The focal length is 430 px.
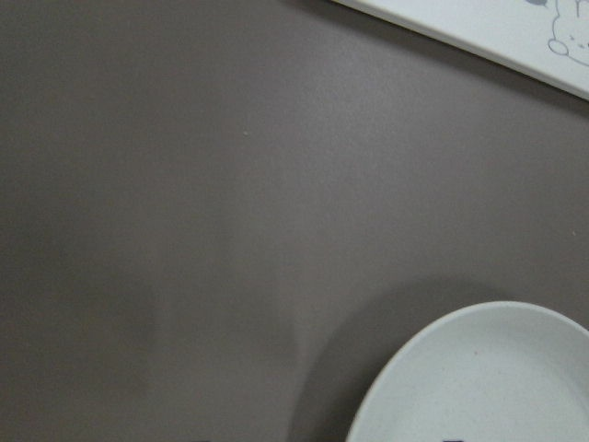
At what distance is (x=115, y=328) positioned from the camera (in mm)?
191

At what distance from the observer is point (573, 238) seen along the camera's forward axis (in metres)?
0.282

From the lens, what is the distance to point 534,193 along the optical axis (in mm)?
281

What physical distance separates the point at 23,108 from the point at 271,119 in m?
0.122

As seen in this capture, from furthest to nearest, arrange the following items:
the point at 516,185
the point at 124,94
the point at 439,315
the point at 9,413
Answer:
the point at 516,185 > the point at 439,315 > the point at 124,94 > the point at 9,413

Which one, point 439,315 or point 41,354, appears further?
point 439,315

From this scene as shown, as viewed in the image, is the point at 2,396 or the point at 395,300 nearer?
the point at 2,396

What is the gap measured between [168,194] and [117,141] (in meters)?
0.037

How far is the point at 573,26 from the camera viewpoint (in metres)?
0.321

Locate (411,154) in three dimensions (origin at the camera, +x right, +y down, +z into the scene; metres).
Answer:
(0.071, -0.042, 0.261)

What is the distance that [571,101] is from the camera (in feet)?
1.018

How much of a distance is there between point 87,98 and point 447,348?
0.219m

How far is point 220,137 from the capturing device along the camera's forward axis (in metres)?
0.228

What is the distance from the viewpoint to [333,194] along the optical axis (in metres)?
0.239

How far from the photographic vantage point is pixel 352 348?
22.1 cm

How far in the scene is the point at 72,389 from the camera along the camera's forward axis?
0.180 meters

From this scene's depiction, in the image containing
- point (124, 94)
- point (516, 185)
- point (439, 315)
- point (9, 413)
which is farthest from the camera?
point (516, 185)

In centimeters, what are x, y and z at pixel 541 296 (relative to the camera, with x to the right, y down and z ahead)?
(15.2, 4.5, 26.3)

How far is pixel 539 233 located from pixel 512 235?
22 millimetres

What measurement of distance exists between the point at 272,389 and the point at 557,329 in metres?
0.153

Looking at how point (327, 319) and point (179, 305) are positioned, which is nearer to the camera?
point (179, 305)

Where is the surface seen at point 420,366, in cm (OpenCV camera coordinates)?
(6.1, 6.9, 20.8)

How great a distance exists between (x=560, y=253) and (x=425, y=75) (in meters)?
0.144
